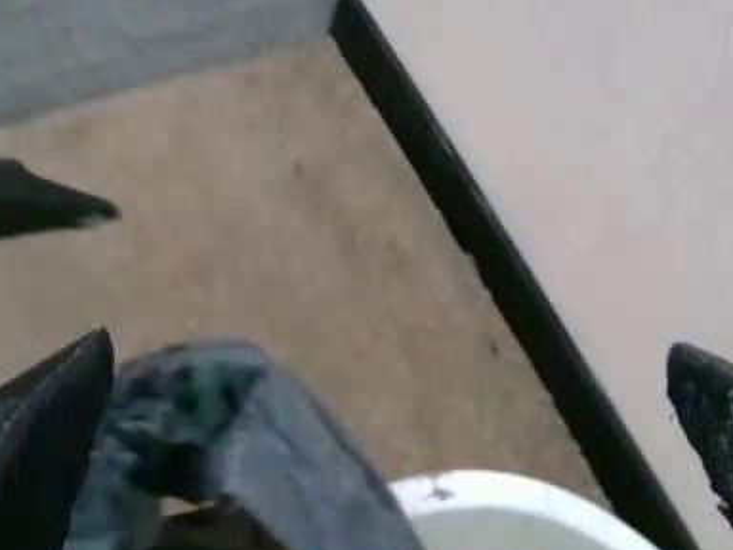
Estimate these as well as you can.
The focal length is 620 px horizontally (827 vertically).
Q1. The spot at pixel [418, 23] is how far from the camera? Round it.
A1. Around 0.65 m

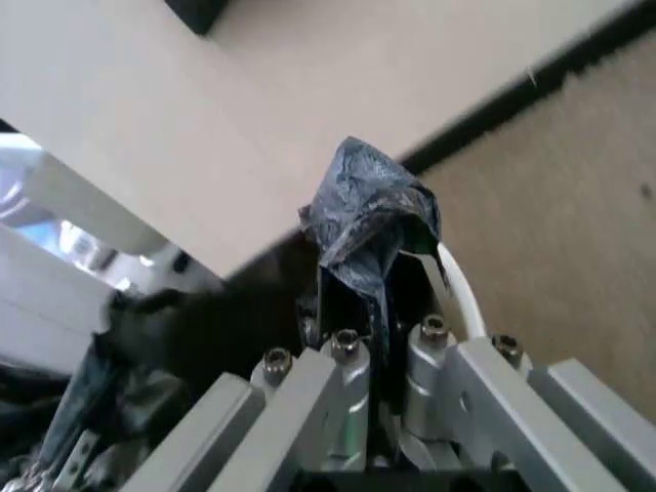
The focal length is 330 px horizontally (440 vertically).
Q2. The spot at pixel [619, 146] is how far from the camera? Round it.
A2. Around 0.45 m

